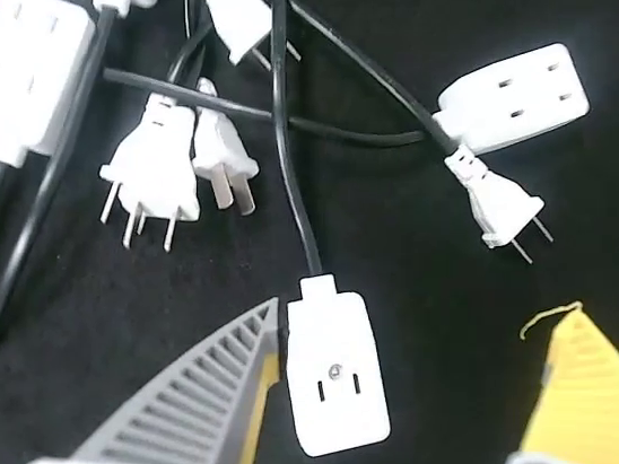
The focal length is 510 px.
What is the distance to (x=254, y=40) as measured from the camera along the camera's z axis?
18.5cm

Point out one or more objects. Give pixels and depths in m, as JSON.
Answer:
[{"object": "plug", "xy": [498, 206], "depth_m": 0.190}]

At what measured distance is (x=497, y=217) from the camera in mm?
189

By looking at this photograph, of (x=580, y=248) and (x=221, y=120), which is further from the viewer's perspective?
(x=580, y=248)

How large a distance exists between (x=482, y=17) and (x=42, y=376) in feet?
0.72

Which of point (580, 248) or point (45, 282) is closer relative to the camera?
point (45, 282)

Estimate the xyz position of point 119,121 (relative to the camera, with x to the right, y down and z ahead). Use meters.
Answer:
(-0.071, -0.041, 0.191)

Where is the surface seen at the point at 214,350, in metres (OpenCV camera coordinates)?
(-0.020, 0.025, 0.107)

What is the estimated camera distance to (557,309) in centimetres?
20.4

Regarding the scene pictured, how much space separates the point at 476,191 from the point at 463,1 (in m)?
0.09

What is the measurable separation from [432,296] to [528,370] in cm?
4.7

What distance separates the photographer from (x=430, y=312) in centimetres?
19.7

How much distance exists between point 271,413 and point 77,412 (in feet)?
0.22

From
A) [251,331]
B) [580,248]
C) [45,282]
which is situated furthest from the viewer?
[580,248]

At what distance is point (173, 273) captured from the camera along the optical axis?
0.612 feet

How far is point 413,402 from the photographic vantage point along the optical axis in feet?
0.63

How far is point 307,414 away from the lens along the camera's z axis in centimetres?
13.5

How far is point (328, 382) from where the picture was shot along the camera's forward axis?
5.40 inches
